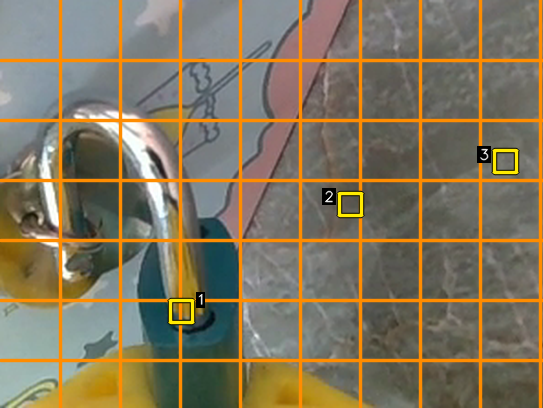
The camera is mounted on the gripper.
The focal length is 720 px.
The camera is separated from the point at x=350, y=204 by eleven centimetres.
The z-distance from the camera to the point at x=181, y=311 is seven centimetres.
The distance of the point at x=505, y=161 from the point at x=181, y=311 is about five centimetres.
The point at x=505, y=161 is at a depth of nine centimetres.
